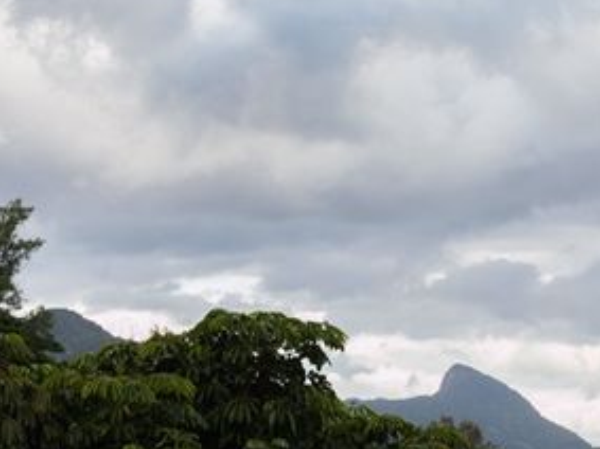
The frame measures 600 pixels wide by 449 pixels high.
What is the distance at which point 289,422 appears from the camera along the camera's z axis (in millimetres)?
15663

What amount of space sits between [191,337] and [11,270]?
1573 inches

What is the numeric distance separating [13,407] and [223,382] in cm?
248

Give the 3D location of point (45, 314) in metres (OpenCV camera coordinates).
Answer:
(-7.48, 2.65, 52.84)

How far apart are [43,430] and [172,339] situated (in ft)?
7.12

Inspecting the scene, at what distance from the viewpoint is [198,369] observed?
51.9 feet

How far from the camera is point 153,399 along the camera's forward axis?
1454 centimetres

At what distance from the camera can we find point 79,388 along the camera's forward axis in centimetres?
1451

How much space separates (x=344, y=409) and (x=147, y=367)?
1866 mm

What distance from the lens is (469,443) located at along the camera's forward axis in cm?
1599

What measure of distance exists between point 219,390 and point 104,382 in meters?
1.50

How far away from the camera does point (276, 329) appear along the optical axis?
51.0 ft

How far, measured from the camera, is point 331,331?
15.7 meters

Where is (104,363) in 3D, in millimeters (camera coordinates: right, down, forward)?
(-1762, 1255, 16266)

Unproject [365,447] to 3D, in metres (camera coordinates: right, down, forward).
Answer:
(0.59, 2.01, 16.23)

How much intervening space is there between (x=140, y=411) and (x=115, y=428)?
277 millimetres

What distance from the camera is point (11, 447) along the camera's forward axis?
13680 mm

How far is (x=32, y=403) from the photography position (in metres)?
14.0
